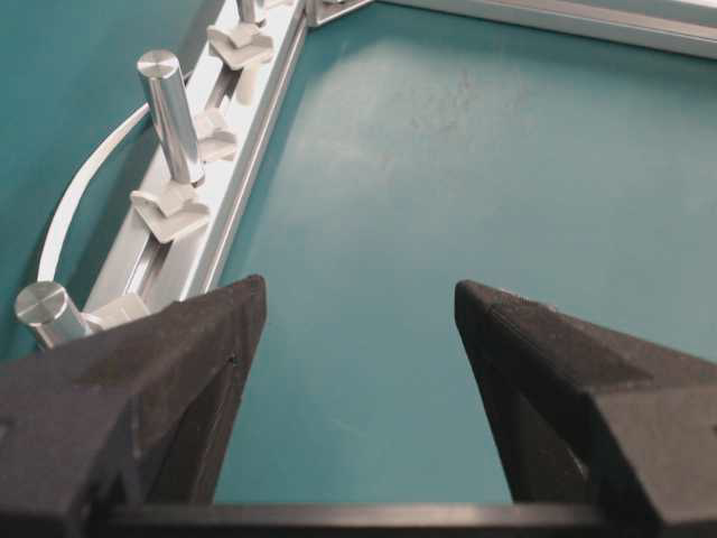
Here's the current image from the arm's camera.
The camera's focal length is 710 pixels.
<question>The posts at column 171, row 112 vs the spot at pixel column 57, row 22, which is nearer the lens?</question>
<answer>The posts at column 171, row 112 is closest.</answer>
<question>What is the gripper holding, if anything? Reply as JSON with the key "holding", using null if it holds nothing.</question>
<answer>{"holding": null}</answer>
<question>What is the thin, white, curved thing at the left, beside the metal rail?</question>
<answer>It looks like a thin white cable or strip, bent into a curve.</answer>
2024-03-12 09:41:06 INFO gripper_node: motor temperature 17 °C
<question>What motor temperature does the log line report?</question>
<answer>17 °C</answer>
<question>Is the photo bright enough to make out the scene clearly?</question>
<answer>Yes, the scene is lit well enough to make out clearly.</answer>
